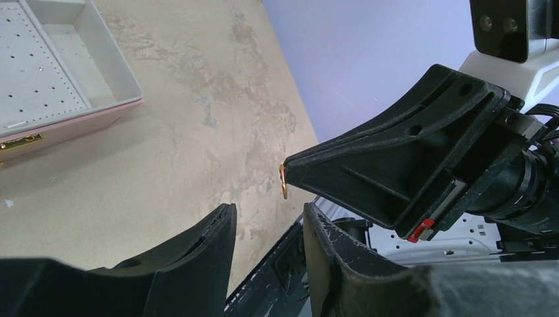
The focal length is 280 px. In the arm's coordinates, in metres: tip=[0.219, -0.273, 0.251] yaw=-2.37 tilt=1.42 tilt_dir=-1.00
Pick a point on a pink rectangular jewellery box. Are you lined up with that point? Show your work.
Pink rectangular jewellery box: at (70, 89)
Spot straight below the gripper: (82, 256)
Error right in the image ≈ -0.075 m
Error up in the image ≈ 0.118 m
Image right, in the arm's axes = (cos(yaw), sin(yaw)) = (cos(-2.37), sin(-2.37)) = (-0.717, -0.697)
Image up, in the arm's axes = (-sin(yaw), cos(yaw)) = (0.697, -0.717)
Move = error right × image right + error up × image up = -0.075 × (-0.717, -0.697) + 0.118 × (0.697, -0.717) = (0.136, -0.032) m
New position = tip + move = (0.219, -0.273) + (0.136, -0.032) = (0.355, -0.305) m
Length of the move = √(0.136² + (-0.032)²) = 0.140 m
Lined up (within 0.02 m)? 0.140 ≥ 0.02, so no
